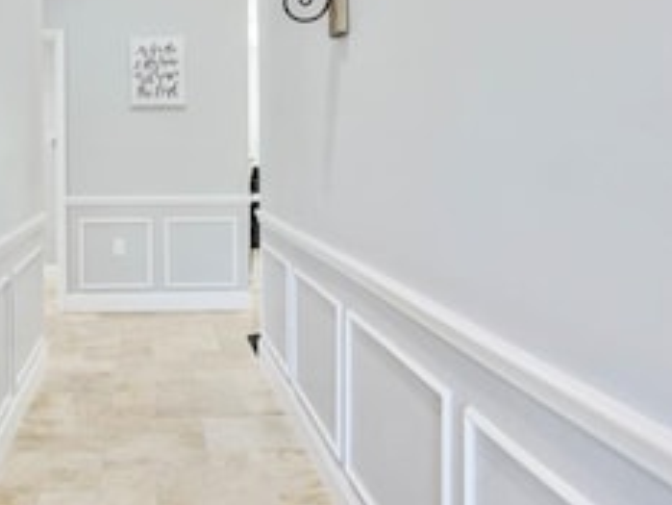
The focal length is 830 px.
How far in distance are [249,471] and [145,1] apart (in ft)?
12.3

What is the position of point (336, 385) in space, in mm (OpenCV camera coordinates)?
(-29, 419, 2837)

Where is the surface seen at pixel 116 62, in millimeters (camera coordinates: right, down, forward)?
(-1568, -1356, 5630)

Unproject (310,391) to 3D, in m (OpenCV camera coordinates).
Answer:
(-0.13, 0.52, 3.32)

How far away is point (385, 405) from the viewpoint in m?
2.28

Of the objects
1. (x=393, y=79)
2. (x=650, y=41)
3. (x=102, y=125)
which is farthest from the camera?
(x=102, y=125)

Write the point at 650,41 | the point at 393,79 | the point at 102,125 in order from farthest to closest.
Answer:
the point at 102,125
the point at 393,79
the point at 650,41

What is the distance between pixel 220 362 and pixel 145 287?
154 cm

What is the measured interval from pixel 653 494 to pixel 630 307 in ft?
0.74

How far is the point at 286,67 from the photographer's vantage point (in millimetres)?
3508

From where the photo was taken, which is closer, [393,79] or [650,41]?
[650,41]

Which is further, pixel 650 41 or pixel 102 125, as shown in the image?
pixel 102 125

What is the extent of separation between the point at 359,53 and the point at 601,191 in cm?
129

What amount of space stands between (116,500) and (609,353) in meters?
2.01

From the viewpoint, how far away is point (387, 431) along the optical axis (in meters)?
2.27

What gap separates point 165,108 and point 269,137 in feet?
6.48

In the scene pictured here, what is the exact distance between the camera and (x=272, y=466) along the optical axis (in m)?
3.16

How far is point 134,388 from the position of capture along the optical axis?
4045mm

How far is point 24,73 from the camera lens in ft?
11.4

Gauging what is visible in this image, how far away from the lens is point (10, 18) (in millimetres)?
3095

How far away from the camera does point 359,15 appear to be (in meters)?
2.38

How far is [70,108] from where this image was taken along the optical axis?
5597mm
